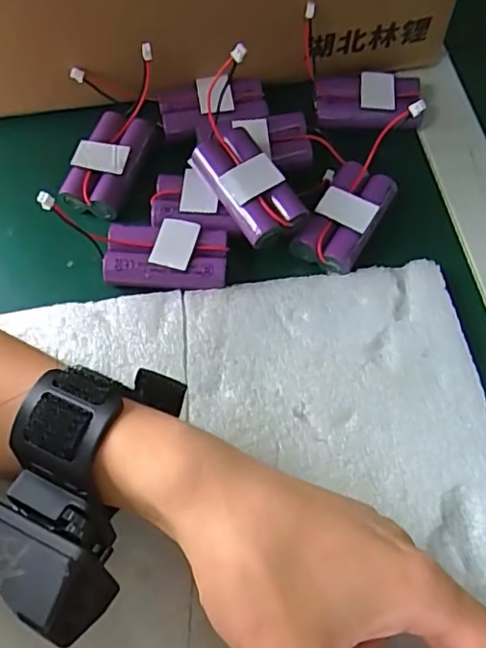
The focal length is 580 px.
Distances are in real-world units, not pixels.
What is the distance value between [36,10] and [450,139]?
0.255 m

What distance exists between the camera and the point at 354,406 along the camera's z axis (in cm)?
28.2

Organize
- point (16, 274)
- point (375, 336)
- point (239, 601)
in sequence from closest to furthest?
point (239, 601), point (375, 336), point (16, 274)

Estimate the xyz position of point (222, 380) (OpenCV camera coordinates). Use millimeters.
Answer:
(-10, 28, 288)

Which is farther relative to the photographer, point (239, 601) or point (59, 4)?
point (59, 4)

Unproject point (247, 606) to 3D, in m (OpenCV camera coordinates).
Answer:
(0.001, 0.087, 0.177)

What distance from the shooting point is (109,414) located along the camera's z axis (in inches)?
7.92

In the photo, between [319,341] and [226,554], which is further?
[319,341]

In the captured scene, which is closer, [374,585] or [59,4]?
[374,585]

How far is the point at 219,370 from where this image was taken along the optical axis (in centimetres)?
28.9

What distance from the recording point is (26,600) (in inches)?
7.50

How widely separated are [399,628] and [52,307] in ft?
0.726

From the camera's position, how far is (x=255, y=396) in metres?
0.284

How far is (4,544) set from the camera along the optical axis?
0.204m

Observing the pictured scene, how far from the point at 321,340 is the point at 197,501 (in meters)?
0.134

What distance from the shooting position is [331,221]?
0.323 metres

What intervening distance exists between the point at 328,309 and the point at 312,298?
11mm

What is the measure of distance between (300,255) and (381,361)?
0.252ft

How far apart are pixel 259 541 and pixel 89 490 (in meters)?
0.065

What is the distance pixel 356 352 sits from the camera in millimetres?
293

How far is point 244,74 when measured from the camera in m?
0.362

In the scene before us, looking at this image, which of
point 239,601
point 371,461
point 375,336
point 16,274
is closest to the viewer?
point 239,601

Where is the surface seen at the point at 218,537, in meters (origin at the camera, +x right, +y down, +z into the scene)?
(-0.008, 0.067, 0.180)
